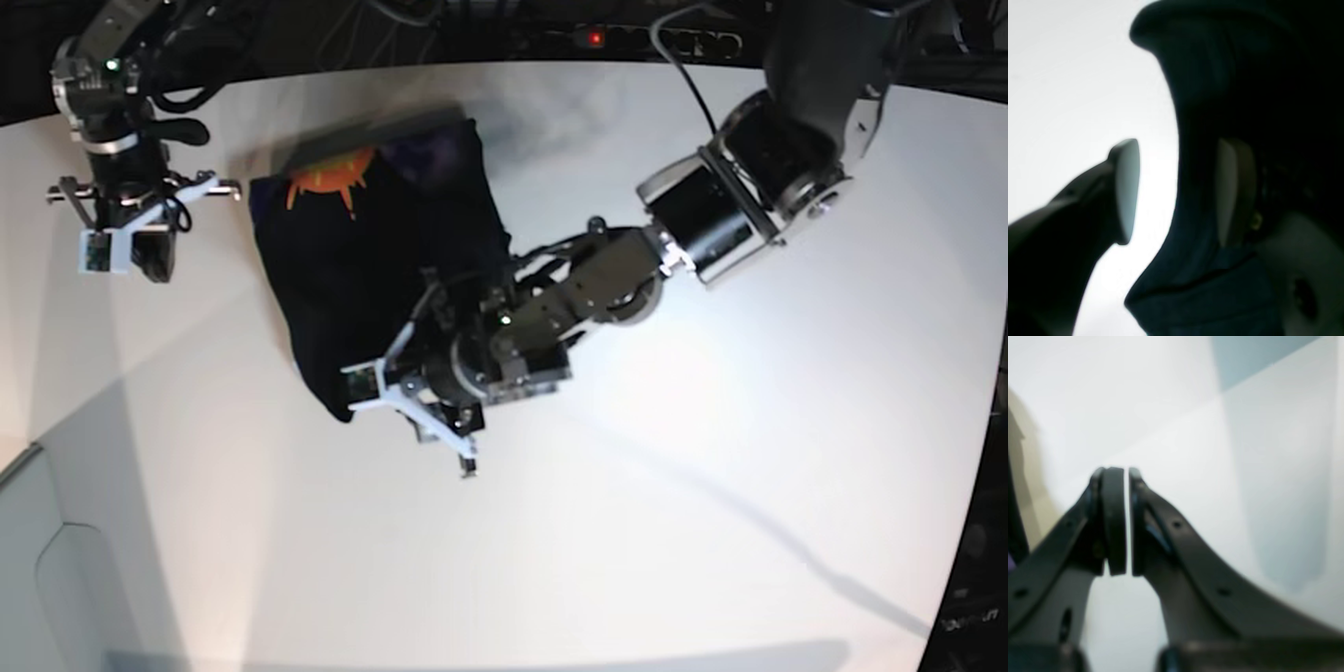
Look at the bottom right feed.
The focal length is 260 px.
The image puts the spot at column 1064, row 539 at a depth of 0.072 m.
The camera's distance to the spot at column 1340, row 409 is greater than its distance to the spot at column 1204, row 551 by 0.223 m.
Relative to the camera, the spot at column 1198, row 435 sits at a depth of 0.251 m.
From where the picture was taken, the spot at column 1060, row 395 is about 0.229 m away.
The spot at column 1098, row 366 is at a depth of 0.246 m.
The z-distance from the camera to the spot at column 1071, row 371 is 0.238 m.
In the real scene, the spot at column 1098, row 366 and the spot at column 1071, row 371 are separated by 0.028 m, point to point.
